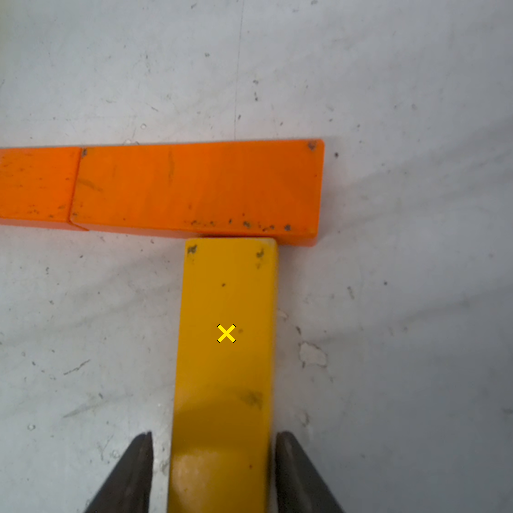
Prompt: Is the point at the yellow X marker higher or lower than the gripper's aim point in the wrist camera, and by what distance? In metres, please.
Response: Move 0.04 metres up.

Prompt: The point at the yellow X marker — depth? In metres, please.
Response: It's 0.09 metres away.

